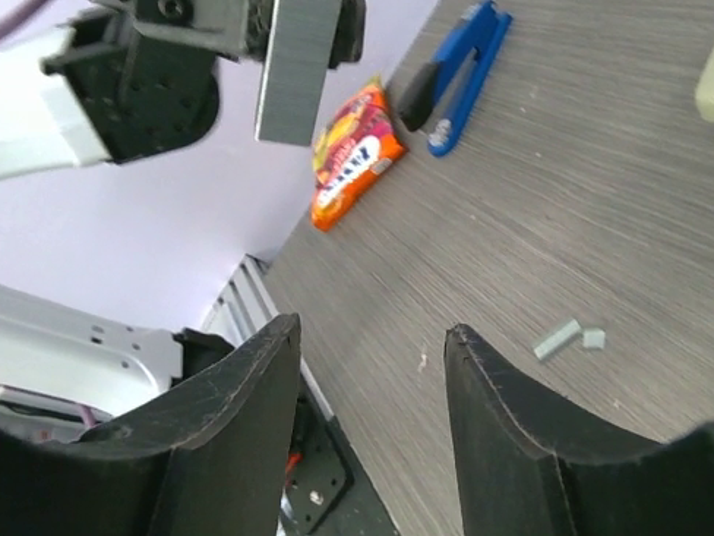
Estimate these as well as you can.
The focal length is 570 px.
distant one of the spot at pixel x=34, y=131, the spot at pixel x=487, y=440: The spot at pixel x=34, y=131.
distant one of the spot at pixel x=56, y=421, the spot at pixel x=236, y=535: The spot at pixel x=56, y=421.
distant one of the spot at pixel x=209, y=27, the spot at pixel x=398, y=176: The spot at pixel x=398, y=176.
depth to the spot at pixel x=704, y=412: 29 centimetres.
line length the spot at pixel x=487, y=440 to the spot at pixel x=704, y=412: 26 centimetres.
